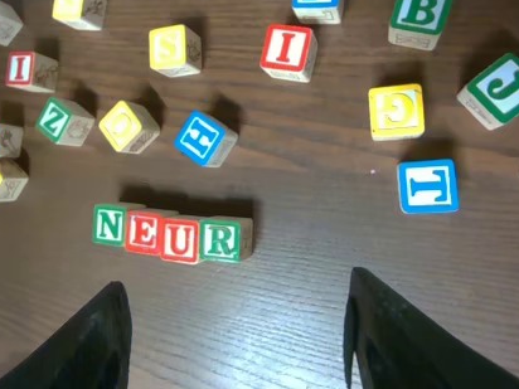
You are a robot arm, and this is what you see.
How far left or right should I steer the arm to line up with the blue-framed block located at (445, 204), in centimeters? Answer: right by 12.5
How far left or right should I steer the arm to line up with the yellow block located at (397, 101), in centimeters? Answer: right by 10.2
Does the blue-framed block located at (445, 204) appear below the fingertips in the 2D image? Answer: no
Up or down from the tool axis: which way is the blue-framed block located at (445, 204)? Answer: down
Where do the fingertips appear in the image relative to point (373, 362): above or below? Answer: above
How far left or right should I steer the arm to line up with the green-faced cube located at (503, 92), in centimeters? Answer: right by 15.4
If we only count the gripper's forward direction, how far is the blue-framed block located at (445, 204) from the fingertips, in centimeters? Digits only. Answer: 13.2
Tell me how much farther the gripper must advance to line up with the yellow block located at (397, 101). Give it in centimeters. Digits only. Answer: 16.7
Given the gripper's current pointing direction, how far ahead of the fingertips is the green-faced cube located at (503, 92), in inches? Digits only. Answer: 6.0
